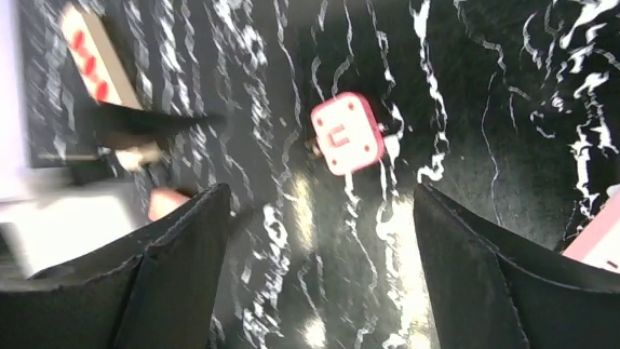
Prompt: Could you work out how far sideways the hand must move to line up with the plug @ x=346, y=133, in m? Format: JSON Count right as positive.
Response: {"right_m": 0.022}

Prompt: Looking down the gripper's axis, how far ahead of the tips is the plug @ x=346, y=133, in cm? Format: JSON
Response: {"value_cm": 17.0}

